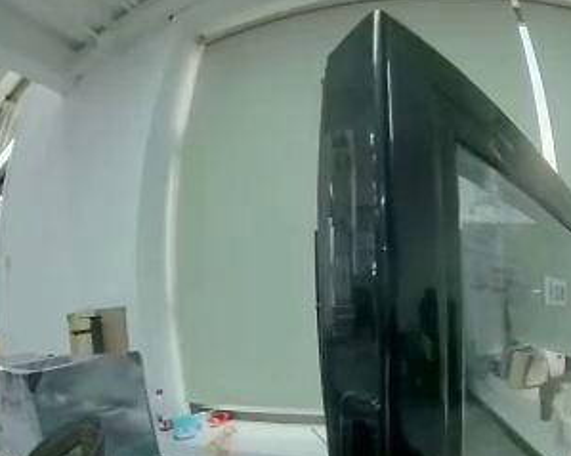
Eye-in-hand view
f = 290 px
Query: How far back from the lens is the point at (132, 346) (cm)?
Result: 128cm
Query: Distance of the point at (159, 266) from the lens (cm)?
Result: 148cm
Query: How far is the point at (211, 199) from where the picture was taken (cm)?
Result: 155cm
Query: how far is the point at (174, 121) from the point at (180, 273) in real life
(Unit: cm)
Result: 82cm
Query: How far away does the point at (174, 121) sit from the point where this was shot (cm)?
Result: 172cm
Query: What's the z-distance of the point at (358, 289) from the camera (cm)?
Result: 10cm
